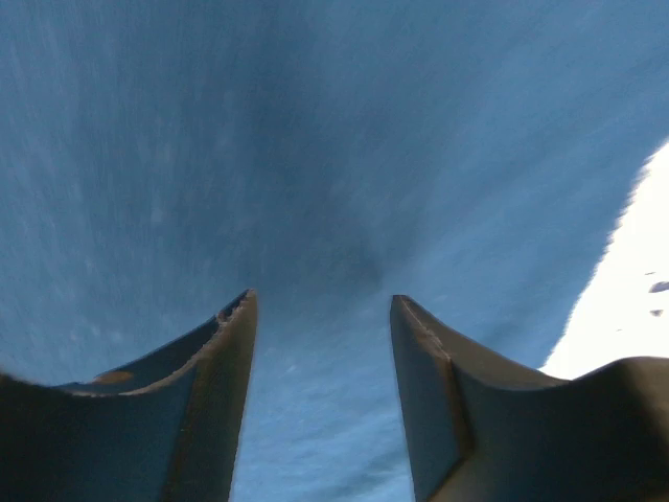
distance the surface at (x=335, y=421) to the surface at (x=1, y=153): 6.4 inches
the surface at (x=116, y=53) depth value: 4.7 inches
nearer the camera, the surface at (x=162, y=427) or the surface at (x=335, y=421): the surface at (x=162, y=427)
the surface at (x=482, y=251) z-depth: 6.7 inches
the surface at (x=263, y=202) distance from lens: 5.7 inches
the surface at (x=172, y=220) depth value: 5.6 inches
depth reading for the surface at (x=1, y=153): 4.9 inches
